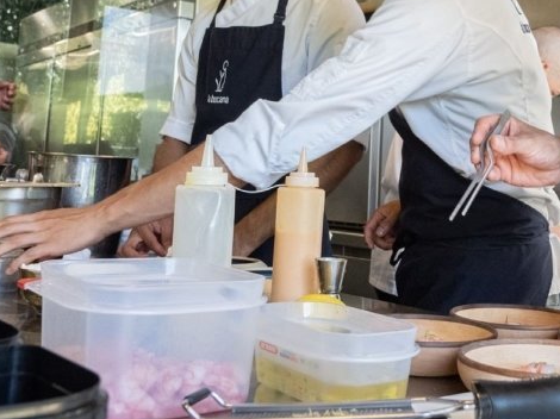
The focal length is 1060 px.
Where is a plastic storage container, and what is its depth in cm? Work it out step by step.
Position in the image: (153, 329)
Edge pixels: (43, 312), (253, 345)
Size in pixels = sqrt((253 - 43)^2 + (345 - 312)^2) = 213 px
Actual size: about 15.4 cm
Depth = focal length * actual size / size in pixels = 1060 * 15.4 / 213 = 76.6 cm
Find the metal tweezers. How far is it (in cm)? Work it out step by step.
Position in the image: (317, 411)
Edge pixels: (186, 411), (474, 408)
Size in pixels = sqrt((474 - 186)^2 + (411 - 408)^2) = 288 px
Actual size: about 19.9 cm
Depth = focal length * actual size / size in pixels = 1060 * 19.9 / 288 = 73.2 cm
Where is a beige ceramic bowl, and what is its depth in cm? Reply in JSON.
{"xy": [539, 361], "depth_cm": 88.9}
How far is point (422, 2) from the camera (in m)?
1.394
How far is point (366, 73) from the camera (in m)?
1.309
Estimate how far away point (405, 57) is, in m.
1.356
